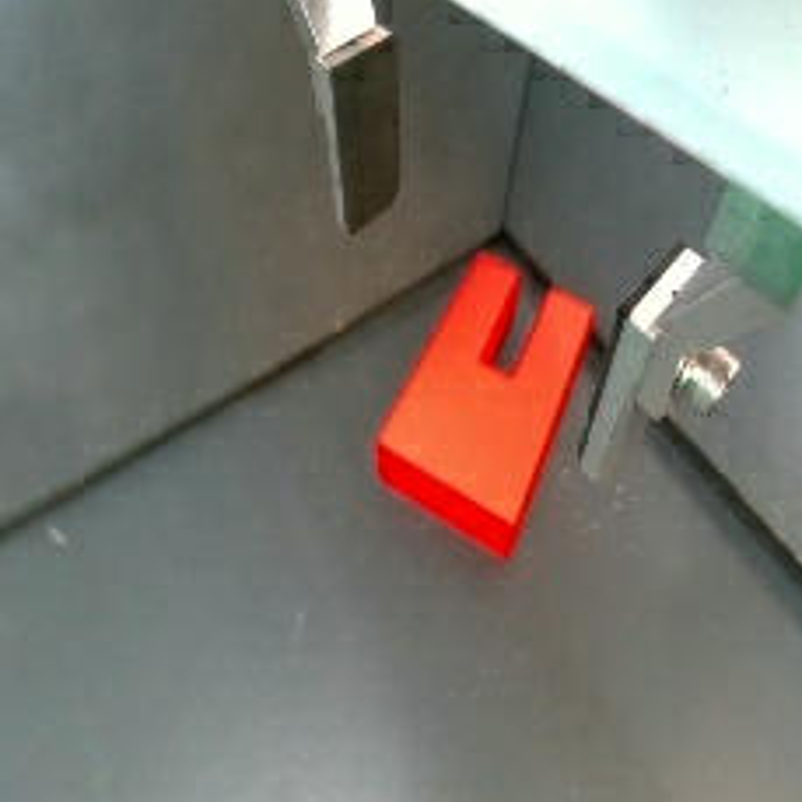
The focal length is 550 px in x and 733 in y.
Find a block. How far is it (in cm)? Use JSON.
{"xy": [478, 404], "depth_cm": 23.6}
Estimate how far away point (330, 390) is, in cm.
26.6
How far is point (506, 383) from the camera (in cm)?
24.1
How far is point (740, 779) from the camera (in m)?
0.194
